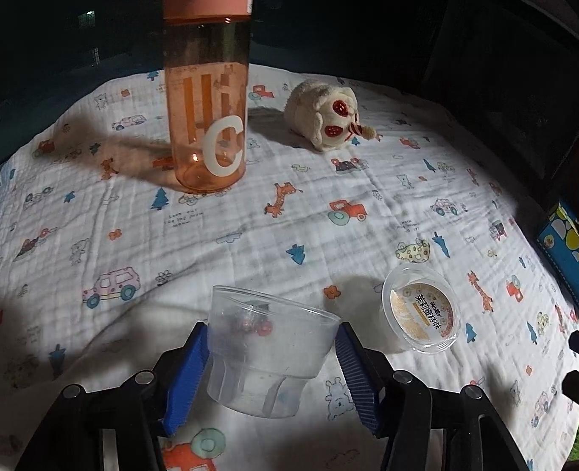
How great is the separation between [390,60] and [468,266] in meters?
0.553

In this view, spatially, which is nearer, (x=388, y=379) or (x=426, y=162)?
(x=388, y=379)

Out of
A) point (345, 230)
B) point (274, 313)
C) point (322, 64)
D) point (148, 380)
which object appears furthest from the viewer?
point (322, 64)

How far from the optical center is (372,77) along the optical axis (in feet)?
1.768

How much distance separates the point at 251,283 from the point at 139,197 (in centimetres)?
14.6

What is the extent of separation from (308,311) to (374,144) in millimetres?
326

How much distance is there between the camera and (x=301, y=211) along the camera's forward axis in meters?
0.243

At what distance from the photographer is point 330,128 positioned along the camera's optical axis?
284 mm

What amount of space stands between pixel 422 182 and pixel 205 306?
309 mm

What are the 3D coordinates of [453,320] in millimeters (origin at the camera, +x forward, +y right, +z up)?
(155, 121, -58)

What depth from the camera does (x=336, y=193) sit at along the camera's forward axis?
269mm

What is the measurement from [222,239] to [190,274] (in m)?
0.040

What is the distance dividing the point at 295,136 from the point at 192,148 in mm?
170

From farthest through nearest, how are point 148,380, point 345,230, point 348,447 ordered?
point 345,230
point 348,447
point 148,380

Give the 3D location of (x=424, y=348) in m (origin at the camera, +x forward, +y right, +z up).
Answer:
(0.139, 0.087, -0.068)

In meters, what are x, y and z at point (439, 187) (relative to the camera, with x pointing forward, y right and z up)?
(0.325, 0.214, 0.073)

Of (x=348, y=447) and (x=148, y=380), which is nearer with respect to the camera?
(x=148, y=380)

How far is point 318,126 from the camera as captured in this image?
11.13 inches

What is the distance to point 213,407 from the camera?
5.01 inches

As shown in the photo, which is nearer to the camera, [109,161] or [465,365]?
[465,365]

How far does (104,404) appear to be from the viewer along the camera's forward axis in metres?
0.054

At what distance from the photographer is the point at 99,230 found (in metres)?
0.194

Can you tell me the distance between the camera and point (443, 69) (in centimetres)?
56.7
